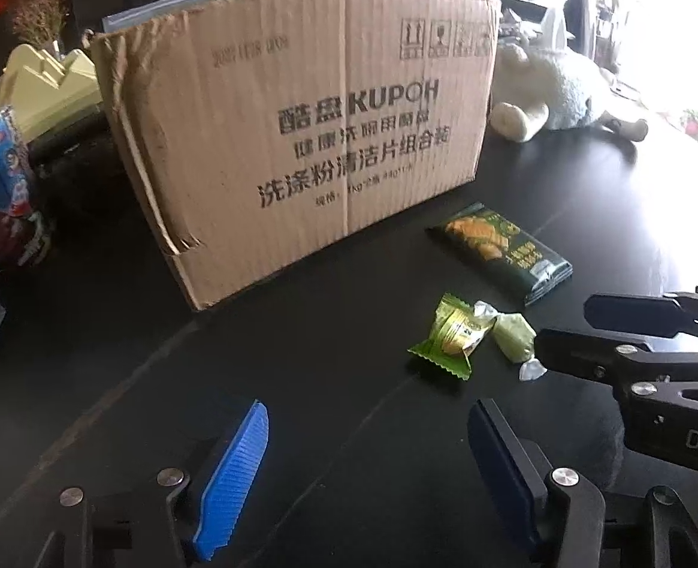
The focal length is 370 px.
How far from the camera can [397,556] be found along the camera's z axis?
0.113 metres

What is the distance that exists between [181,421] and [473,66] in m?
0.262

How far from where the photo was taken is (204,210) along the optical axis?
15.7 cm

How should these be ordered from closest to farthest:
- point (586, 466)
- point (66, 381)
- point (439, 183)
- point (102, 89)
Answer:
point (102, 89), point (586, 466), point (66, 381), point (439, 183)

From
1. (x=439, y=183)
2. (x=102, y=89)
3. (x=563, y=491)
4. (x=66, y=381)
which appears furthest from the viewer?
(x=439, y=183)

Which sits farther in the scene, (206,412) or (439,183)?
(439,183)

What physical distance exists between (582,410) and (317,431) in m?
0.131

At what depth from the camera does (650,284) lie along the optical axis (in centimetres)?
20.9

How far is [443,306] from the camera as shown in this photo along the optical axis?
0.628ft

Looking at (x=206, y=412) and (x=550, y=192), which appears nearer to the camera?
(x=206, y=412)

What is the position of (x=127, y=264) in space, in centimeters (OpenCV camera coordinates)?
(-15.9, -1.6, 23.0)

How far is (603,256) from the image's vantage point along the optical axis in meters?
0.228

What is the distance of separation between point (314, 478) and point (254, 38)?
0.594 ft

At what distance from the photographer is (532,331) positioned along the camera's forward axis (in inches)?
6.82

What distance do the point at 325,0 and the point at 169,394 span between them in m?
0.197

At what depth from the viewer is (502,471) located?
0.259ft

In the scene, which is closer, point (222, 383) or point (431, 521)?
point (431, 521)

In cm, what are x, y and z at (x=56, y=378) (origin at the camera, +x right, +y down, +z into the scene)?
(-18.1, 5.3, 16.7)

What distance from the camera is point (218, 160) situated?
0.147 meters

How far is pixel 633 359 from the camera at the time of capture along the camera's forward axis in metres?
0.089

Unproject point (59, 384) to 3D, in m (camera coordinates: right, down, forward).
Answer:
(-0.175, 0.055, 0.164)

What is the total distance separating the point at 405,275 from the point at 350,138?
85 mm

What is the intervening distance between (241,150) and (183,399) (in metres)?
0.120
